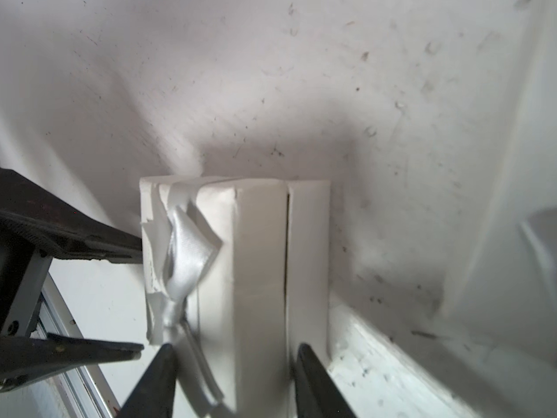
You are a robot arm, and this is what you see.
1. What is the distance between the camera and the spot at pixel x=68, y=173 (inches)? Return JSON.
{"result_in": 9}
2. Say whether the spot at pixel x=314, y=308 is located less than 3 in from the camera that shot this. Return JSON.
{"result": false}
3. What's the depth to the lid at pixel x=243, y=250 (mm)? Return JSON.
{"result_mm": 81}
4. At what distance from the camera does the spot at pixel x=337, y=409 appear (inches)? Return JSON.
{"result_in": 3}
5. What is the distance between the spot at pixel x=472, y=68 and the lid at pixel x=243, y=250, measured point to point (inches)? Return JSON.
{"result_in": 3}
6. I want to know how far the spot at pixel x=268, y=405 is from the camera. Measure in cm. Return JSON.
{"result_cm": 9}
